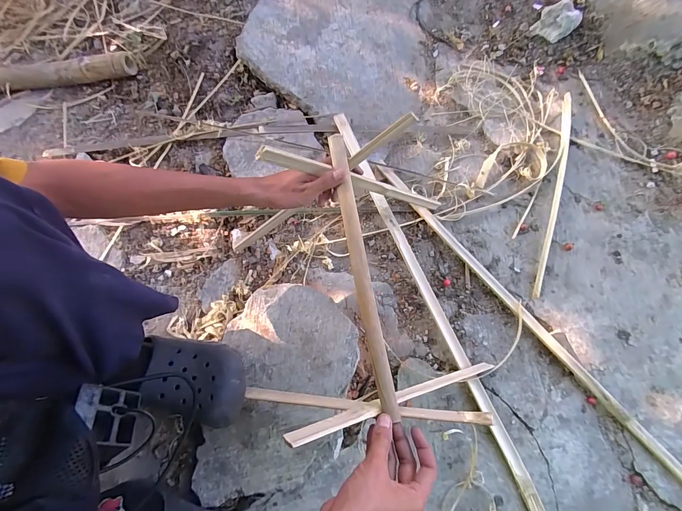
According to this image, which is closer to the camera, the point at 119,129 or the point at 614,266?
the point at 614,266

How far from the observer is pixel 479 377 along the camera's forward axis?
600 mm

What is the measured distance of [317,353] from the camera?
1.871 ft

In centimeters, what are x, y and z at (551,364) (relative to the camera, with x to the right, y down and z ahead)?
(39.9, 20.7, 63.7)

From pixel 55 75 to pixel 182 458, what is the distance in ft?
3.18

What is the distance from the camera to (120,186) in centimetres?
42.7

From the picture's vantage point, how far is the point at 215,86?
788 millimetres

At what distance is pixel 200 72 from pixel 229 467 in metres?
0.82

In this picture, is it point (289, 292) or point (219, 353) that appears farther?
point (289, 292)

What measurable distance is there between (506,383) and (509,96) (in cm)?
65.9

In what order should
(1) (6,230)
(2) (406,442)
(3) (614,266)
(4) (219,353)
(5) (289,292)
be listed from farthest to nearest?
(3) (614,266) > (5) (289,292) > (4) (219,353) > (2) (406,442) > (1) (6,230)

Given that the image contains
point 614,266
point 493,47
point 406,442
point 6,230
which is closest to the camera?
point 6,230

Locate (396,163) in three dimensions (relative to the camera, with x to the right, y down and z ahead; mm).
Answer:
(126, -209, 761)

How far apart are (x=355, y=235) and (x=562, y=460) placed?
0.54 metres

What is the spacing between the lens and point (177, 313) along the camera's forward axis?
2.136 feet

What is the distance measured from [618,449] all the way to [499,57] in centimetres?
89.1

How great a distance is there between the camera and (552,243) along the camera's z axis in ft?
2.34

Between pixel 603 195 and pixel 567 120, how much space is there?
198mm

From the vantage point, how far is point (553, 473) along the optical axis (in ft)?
1.88

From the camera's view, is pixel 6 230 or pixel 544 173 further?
pixel 544 173

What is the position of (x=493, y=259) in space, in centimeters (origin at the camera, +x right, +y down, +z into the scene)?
(31.8, 0.8, 70.0)

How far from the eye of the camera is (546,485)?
56.6cm

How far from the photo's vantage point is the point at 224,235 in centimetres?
71.3
